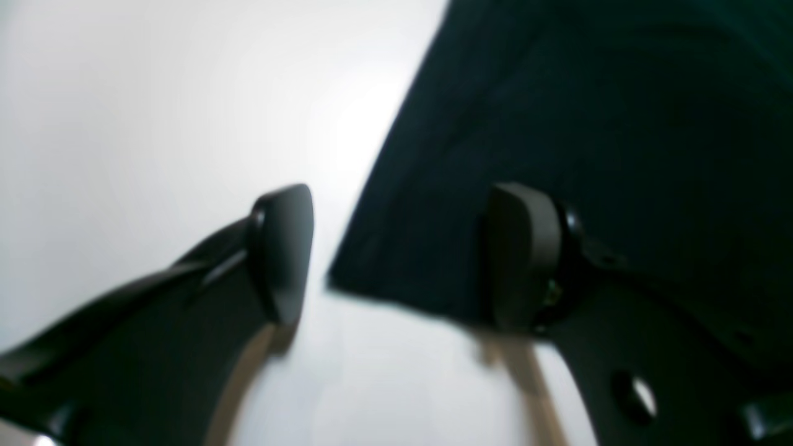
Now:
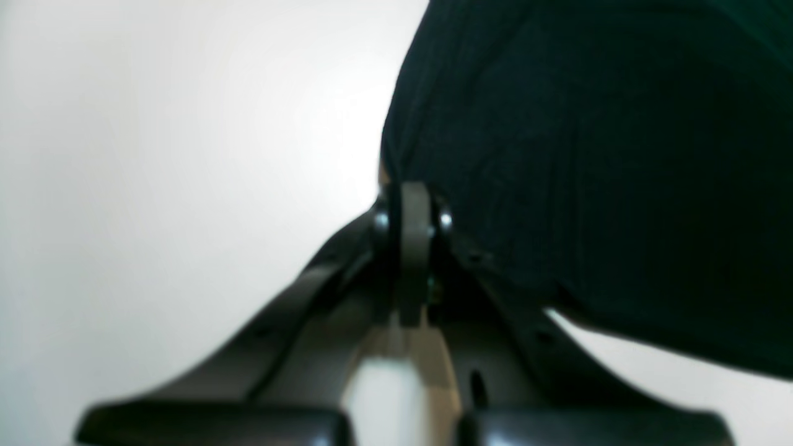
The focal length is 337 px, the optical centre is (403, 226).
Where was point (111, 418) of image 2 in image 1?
on the gripper
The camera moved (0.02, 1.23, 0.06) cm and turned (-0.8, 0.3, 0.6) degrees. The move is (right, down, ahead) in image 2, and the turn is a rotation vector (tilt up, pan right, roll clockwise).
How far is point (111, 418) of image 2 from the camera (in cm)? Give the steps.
In image 1: it moves with the camera, so can't triangulate
Estimated depth ~ 3.8 cm
